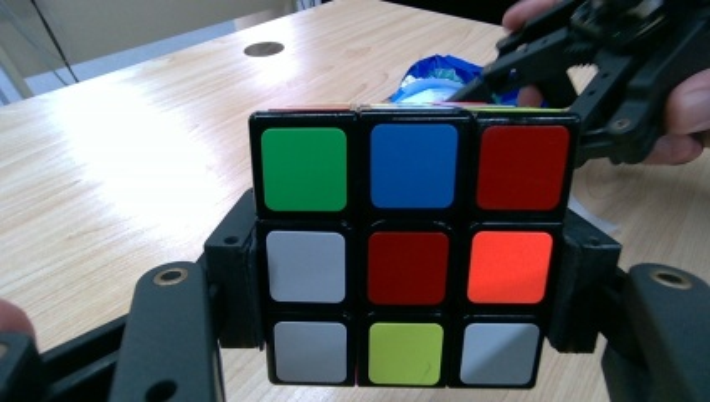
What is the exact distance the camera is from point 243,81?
0.381m

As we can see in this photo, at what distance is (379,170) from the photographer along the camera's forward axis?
7.0 cm

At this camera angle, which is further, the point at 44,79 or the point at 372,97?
the point at 44,79

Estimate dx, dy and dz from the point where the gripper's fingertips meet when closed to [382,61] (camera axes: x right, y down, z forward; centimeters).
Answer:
(2.2, -16.5, 29.6)

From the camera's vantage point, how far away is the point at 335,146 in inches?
2.75

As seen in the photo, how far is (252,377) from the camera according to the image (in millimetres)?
158

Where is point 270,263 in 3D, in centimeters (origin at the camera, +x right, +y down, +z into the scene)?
(-1.8, 1.3, 7.7)

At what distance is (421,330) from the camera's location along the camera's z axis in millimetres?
78

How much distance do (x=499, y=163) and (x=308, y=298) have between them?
0.048 m

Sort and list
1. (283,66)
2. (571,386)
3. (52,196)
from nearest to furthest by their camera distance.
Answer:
(571,386) < (52,196) < (283,66)

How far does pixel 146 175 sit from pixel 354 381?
247 mm

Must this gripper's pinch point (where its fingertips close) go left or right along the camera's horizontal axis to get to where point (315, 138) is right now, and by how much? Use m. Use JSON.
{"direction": "left", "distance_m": 0.017}

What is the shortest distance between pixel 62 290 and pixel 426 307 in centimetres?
21.0

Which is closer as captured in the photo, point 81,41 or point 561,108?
point 561,108

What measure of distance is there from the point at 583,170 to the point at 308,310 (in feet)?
0.826

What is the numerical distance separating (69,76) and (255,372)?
157.6 centimetres

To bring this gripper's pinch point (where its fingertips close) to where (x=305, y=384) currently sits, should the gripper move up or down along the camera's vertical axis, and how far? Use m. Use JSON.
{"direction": "down", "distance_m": 0.035}

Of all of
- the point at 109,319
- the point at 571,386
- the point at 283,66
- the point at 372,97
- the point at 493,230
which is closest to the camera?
the point at 493,230

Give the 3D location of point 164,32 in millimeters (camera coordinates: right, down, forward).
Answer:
(-771, -684, 1466)

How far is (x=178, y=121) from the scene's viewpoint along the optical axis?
0.322 metres

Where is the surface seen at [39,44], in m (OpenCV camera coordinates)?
(-1.037, -0.515, 1.187)

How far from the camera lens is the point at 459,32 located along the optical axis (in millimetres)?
465

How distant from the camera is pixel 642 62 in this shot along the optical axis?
0.512ft

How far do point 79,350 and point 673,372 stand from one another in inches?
3.58

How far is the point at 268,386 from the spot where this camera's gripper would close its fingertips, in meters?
0.096

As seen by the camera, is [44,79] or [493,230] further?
[44,79]

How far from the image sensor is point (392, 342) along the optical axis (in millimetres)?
79
